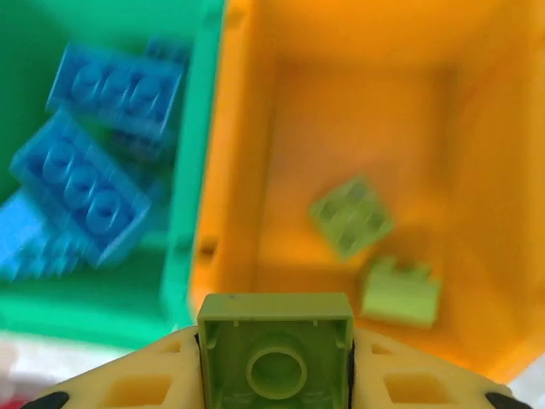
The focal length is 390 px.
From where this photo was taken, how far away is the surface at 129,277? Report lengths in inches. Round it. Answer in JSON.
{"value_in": 8}

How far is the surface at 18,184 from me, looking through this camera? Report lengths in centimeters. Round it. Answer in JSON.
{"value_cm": 20}

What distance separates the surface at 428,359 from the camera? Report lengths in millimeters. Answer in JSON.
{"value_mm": 74}

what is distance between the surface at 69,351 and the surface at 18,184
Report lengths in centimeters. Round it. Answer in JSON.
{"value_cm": 10}

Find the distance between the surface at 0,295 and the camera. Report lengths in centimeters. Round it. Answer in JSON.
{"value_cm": 18}

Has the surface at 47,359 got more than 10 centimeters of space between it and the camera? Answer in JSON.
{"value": true}

